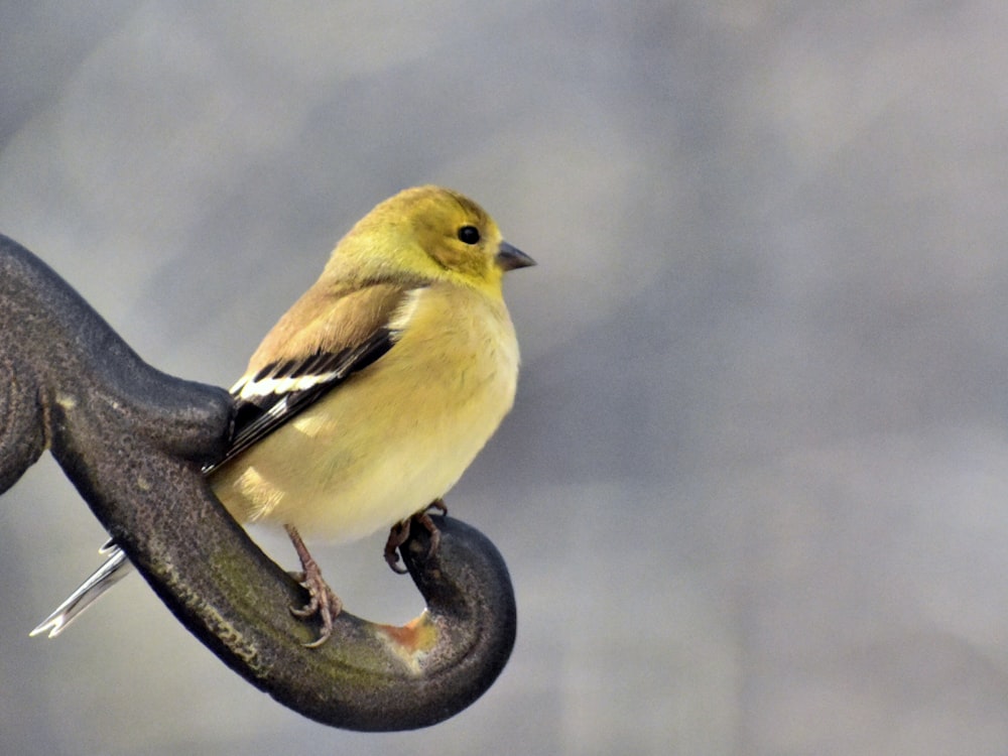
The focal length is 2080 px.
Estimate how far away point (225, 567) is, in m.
0.291
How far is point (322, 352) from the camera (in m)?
0.390
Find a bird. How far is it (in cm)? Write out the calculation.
Pixel: (366, 391)
Edges: (55, 633), (495, 222)
Span in pixels = √((495 − 55)² + (633 − 222)²) = 602 px
True span ≈ 11.3 cm
Depth = focal length × true span / span in pixels = 2080 × 11.3 / 602 = 39.0 cm
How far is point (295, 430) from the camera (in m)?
0.382
